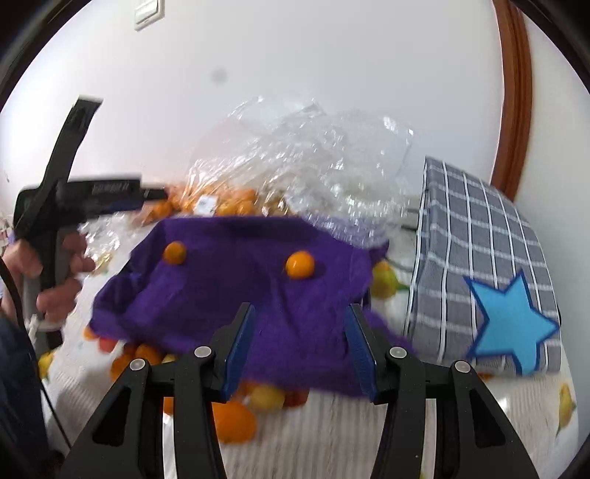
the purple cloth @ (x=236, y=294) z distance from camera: 25.9 centimetres
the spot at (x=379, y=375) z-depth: 6.6 centimetres
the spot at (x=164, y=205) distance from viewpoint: 41.7 centimetres
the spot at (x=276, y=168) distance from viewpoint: 37.5 centimetres
